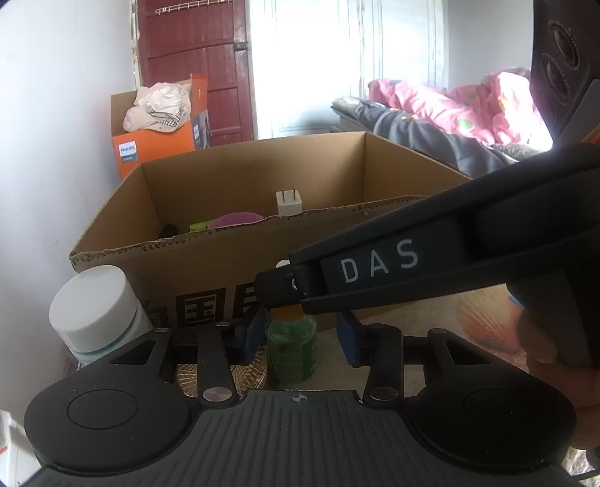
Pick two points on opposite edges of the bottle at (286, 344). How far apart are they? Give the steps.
True size ≈ 2.8 cm
Opposite edges: (268, 348), (315, 340)
Size in pixels = √((315 - 268)² + (348 - 340)²) = 48 px
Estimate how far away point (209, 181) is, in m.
0.325
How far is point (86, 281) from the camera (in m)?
0.115
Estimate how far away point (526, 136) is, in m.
0.544
